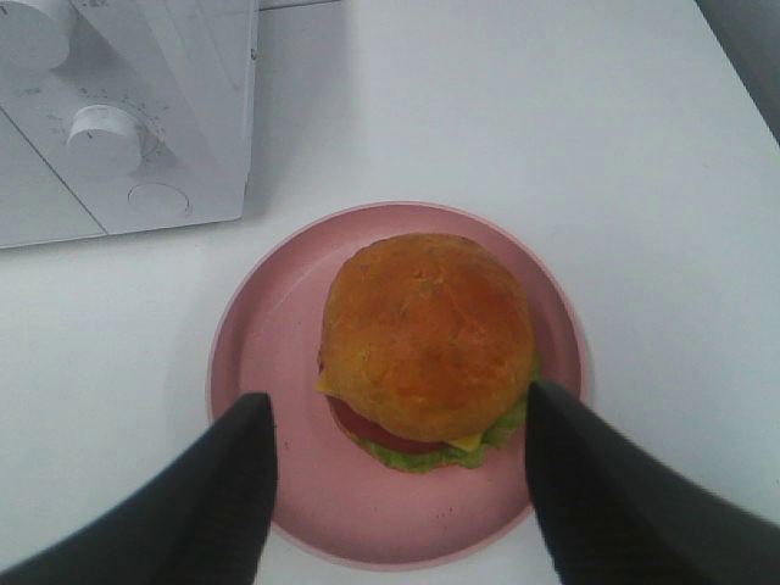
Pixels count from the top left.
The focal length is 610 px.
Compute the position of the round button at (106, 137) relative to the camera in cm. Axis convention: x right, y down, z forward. (-14.7, -6.9, 31.8)
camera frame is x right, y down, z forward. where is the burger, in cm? (1.7, 4.2, 26.0)
